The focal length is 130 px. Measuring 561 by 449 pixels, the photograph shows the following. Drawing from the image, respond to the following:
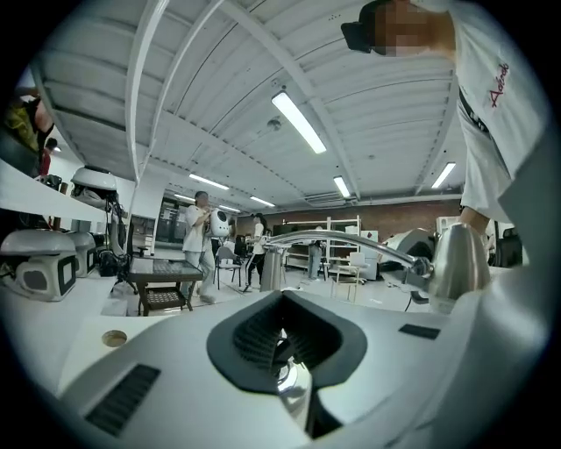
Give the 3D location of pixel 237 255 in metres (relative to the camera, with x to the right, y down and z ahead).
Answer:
(-0.869, 0.751, 2.796)

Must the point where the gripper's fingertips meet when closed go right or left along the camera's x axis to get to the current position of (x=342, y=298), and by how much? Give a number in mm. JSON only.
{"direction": "right", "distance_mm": 1211}

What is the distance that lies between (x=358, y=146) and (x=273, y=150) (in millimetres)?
1686

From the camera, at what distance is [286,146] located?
8.023ft

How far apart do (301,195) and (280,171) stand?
1.525 meters

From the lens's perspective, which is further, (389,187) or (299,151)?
(389,187)

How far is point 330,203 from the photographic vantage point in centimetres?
460.2

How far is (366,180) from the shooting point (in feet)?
10.616

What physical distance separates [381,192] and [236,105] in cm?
478.0

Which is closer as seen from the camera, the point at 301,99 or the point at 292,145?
the point at 301,99

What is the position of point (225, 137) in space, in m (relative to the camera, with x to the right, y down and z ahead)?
(-1.004, -1.640, 2.220)

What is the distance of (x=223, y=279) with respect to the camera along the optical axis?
2.720 meters

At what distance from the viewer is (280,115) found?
1.705 metres

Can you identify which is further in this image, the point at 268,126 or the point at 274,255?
the point at 268,126

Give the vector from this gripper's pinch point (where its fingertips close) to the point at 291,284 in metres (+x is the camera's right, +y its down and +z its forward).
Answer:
(0.321, 1.437, 2.829)

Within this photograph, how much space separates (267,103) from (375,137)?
1.885 metres

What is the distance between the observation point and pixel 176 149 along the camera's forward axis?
246.7cm

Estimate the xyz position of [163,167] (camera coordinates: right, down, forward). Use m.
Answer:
(-3.282, -1.548, 2.956)

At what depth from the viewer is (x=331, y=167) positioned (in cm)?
294.6

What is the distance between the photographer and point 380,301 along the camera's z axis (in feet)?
6.084

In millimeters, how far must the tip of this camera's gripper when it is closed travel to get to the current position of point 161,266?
1451

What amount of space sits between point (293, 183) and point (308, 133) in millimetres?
2474

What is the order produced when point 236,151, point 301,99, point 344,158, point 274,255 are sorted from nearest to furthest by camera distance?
point 274,255, point 301,99, point 344,158, point 236,151

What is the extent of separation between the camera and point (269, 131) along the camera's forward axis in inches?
81.03

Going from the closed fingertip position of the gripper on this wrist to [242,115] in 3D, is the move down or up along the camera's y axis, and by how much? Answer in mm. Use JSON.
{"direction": "up", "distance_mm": 1730}

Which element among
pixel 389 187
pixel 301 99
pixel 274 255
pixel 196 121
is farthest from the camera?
pixel 389 187

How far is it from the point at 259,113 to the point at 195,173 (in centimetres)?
302.7
